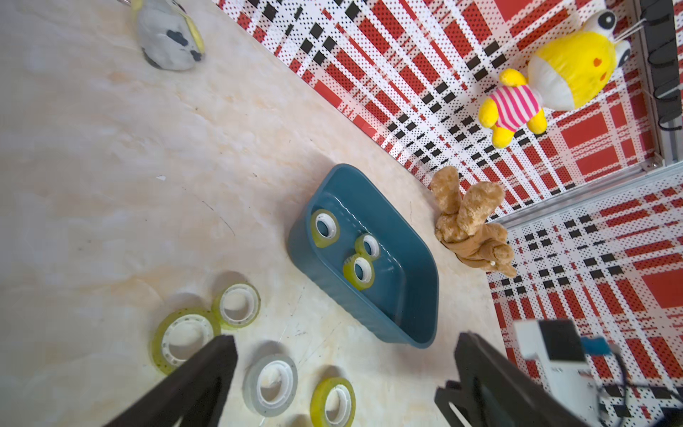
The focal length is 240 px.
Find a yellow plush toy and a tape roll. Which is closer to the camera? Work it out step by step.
Yellow plush toy: at (572, 66), depth ≈ 36.4 cm
Tape roll: at (269, 401), depth ≈ 22.8 cm
Depths: 22.8 < 36.4
Closer to the camera: tape roll
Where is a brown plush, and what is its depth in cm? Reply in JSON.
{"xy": [475, 239], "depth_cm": 55.4}
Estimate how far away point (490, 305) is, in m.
0.663
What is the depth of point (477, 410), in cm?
8.3
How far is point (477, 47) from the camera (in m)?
0.450
